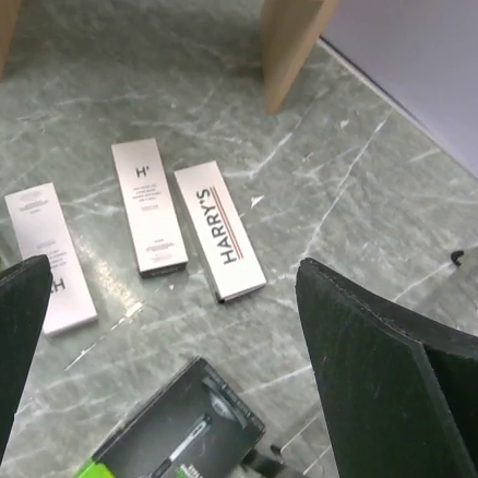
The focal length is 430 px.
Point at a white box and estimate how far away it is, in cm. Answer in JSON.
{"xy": [35, 210], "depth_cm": 48.5}
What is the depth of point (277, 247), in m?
0.548
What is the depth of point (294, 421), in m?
0.471
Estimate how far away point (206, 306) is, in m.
0.506
